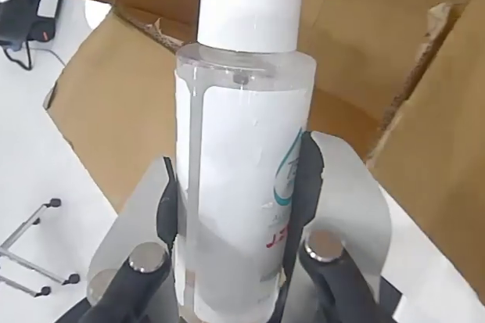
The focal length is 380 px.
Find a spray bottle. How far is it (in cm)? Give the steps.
Location: (244, 84)
Endpoints: (176, 71), (310, 93)
Size in the image = √((310 − 176)² + (93 − 71)²) = 136 px
Real size ≈ 3.7 cm
Depth = focal length × real size / size in the image = 380 × 3.7 / 136 = 10.3 cm
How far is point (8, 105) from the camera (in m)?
2.665
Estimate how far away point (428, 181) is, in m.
0.166
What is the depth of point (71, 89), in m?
0.355
